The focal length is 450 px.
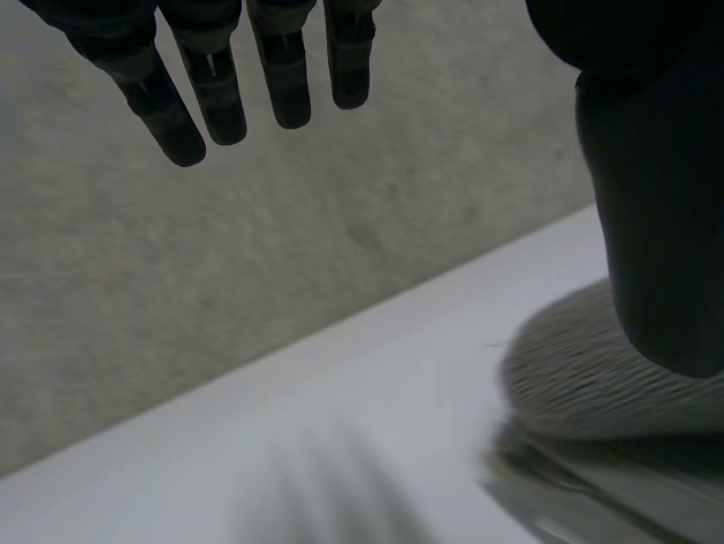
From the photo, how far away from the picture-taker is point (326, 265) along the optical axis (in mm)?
644

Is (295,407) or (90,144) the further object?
(90,144)

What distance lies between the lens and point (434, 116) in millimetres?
683

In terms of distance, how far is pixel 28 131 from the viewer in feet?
1.692

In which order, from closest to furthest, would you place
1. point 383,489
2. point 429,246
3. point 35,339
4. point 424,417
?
point 383,489, point 424,417, point 35,339, point 429,246

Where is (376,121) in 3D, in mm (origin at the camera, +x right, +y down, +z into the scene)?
(22, -217, 654)

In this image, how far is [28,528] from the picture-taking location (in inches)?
15.05

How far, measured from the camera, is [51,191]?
0.528m

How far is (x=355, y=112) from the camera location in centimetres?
64.2

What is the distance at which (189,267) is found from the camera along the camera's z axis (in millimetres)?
584

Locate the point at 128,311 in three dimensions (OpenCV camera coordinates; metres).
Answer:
(-0.293, 0.050, 0.564)

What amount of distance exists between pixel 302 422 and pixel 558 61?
0.711m

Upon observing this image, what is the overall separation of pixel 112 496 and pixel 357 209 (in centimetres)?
44.3

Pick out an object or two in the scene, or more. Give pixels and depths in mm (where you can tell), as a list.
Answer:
- towel (592, 386)
- grey wall (281, 247): 621 mm

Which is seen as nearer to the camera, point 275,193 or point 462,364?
point 462,364

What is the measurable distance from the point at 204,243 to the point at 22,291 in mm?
212

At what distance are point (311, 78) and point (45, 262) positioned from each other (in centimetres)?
40.7

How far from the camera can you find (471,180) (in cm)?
71.1
